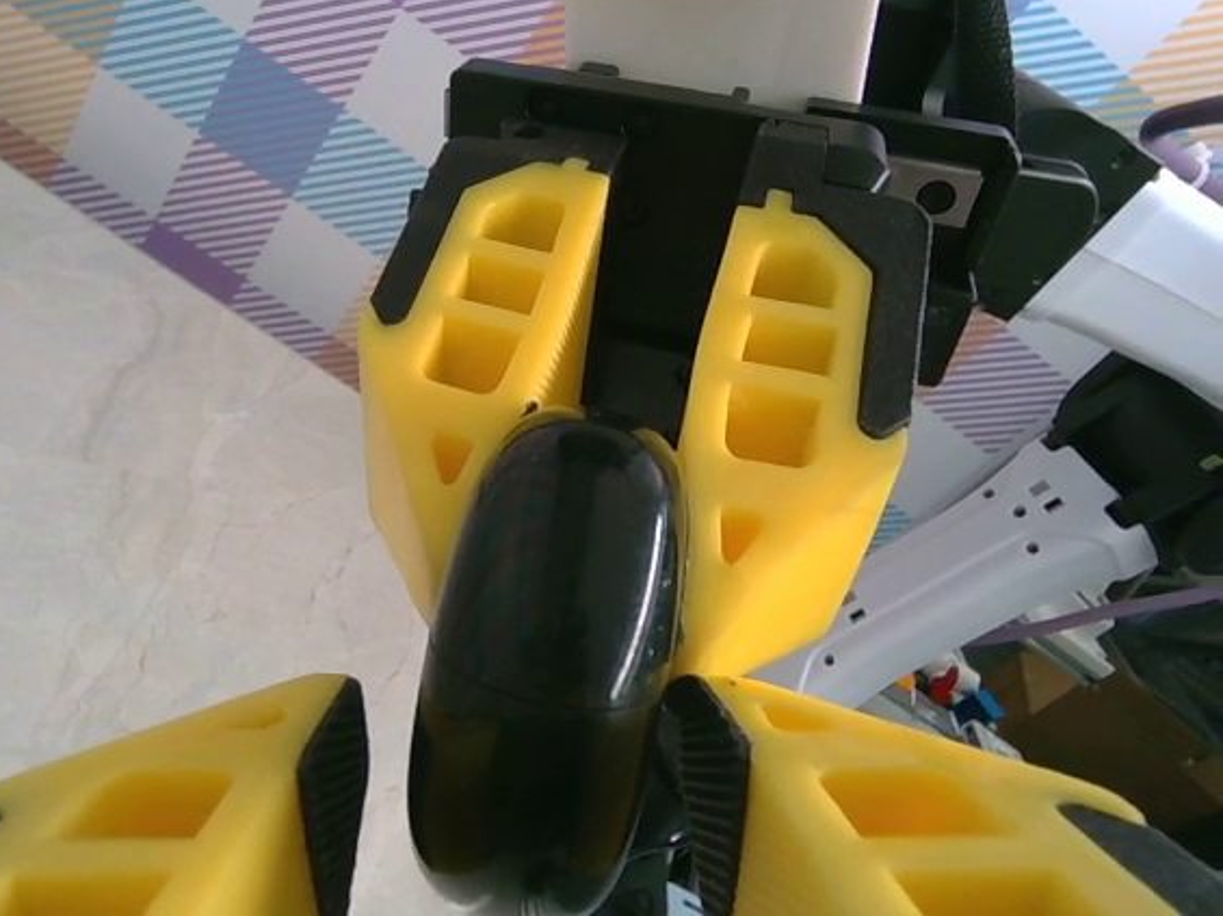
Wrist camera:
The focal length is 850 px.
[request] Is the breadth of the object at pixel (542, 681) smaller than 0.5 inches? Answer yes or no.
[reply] No
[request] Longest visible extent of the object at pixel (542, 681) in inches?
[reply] 1.7 inches
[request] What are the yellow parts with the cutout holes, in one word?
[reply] Fingers
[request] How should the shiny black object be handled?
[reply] Close gently and evenly on its sides, since the smooth rounded shell could slip, and get a secure hold before the other side lets go.
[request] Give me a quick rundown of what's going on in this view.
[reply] A glossy black rounded object is held between the yellow fingers of a gripper across from the camera, while the near gripper's yellow fingers with black ribbed pads sit on either side of its lower end. Behind them are a pale marbled surface, a multicoloured diamond-check pattern and white robot arm parts. Some clutter and a brown box are at the lower right.
